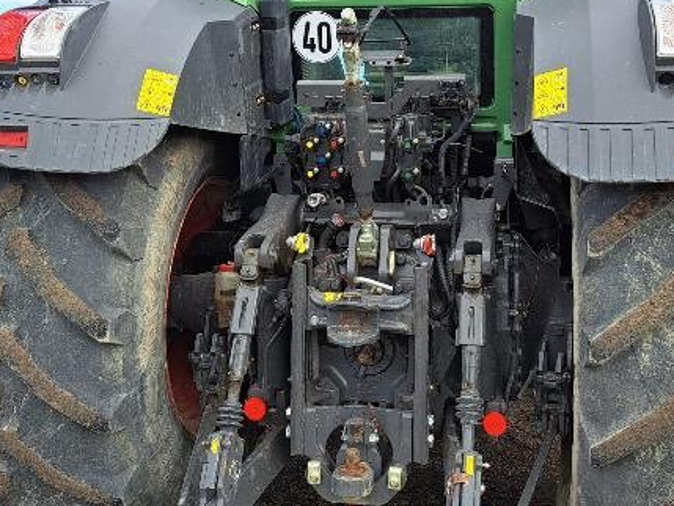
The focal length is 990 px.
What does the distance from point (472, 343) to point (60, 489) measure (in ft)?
3.60

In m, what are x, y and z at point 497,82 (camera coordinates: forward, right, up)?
(3.11, 0.51, 0.54)

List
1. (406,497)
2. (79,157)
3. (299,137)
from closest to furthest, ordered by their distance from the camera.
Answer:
(79,157), (299,137), (406,497)

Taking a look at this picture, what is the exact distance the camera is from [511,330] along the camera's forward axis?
8.91 ft

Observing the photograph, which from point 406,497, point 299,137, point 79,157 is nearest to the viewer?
point 79,157

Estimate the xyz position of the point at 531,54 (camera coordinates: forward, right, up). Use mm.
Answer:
(2515, 506, 516)

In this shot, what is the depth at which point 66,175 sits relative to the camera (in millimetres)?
2552

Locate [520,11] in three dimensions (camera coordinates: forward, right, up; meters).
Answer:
(2.68, 0.51, 0.67)

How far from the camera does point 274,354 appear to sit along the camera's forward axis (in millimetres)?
2765

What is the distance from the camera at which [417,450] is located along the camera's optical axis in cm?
257

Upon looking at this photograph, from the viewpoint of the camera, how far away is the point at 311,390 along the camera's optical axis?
269 centimetres

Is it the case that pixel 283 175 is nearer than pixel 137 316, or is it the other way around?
pixel 137 316

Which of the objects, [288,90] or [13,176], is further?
[288,90]

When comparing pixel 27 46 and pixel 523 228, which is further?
pixel 523 228

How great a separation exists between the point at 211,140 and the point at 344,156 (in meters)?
0.41

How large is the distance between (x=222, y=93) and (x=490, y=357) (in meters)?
1.06

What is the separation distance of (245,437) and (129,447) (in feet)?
1.33

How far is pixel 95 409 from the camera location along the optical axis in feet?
8.20

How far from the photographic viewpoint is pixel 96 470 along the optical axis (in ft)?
8.32

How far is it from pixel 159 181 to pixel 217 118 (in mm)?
269

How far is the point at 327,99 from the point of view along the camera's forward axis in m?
2.95

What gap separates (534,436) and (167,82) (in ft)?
8.00

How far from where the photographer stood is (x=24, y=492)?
102 inches
